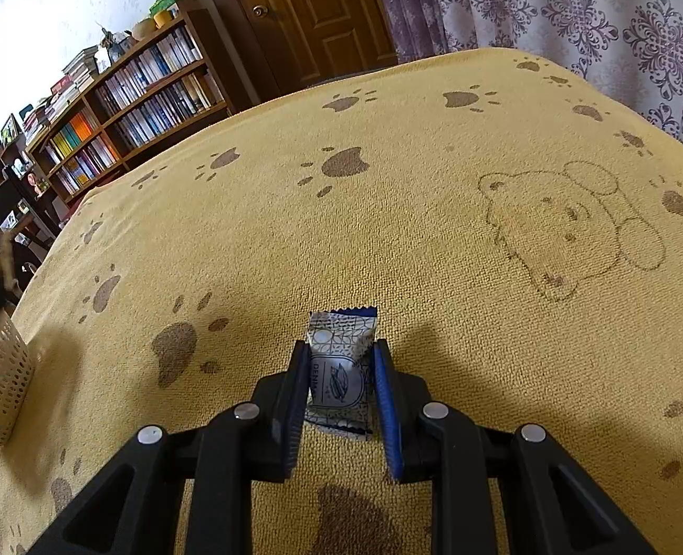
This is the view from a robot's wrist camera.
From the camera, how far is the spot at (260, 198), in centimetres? 24.6 cm
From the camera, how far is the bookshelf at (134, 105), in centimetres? 129.5 cm
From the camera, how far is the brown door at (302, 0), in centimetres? 111.9 cm
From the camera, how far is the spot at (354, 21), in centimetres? 120.5 cm
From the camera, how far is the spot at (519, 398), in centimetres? 10.3 cm
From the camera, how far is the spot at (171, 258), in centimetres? 23.6 cm
